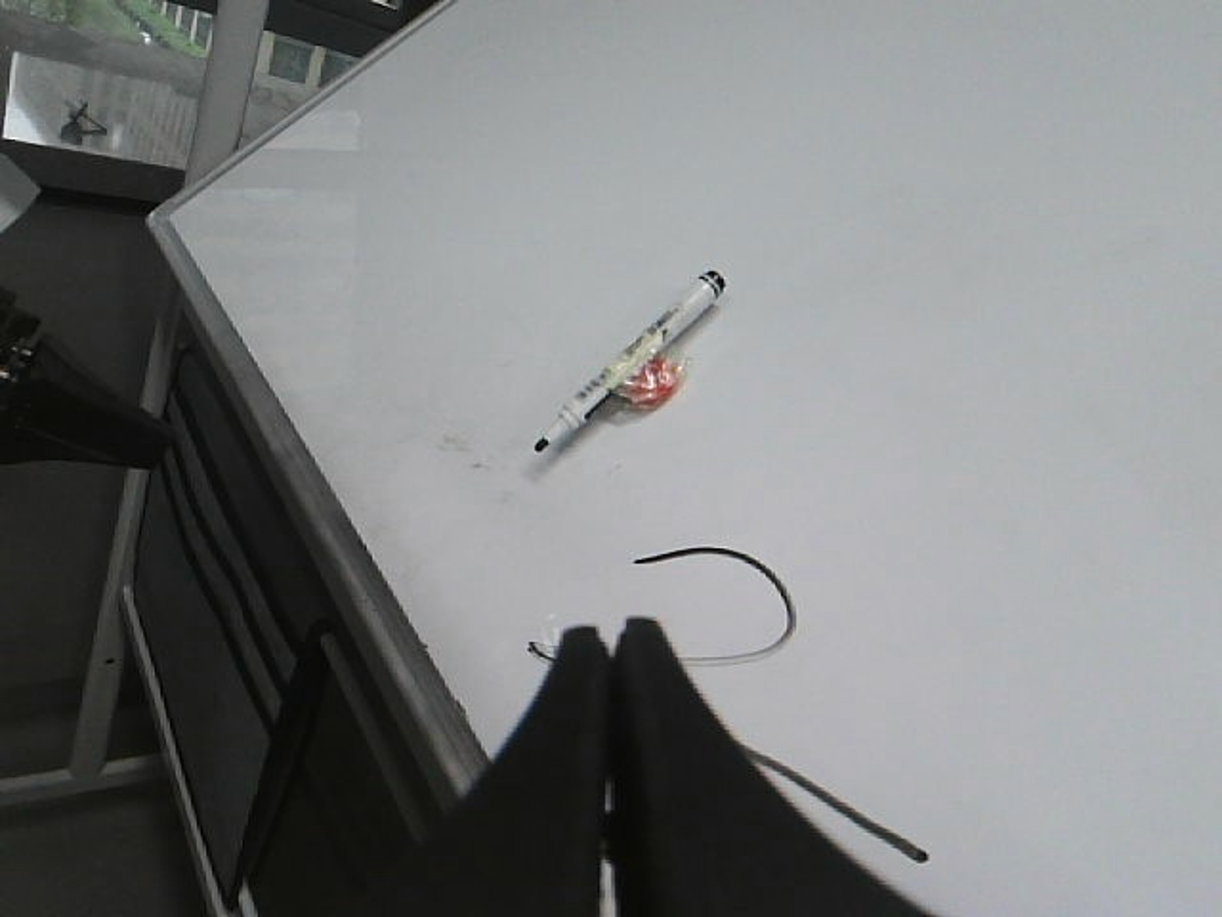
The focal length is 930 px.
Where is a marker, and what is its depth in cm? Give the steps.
Pixel: (676, 319)
Opposite edges: (535, 450), (721, 277)
Size in the image = √((721 - 535)² + (450 - 277)²) = 254 px
Physical size ≈ 13.6 cm
Distance = focal length · physical size / size in the image = 930 · 13.6 / 254 = 49.8 cm
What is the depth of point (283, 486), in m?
0.558
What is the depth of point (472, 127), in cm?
69.3
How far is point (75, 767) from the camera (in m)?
1.144
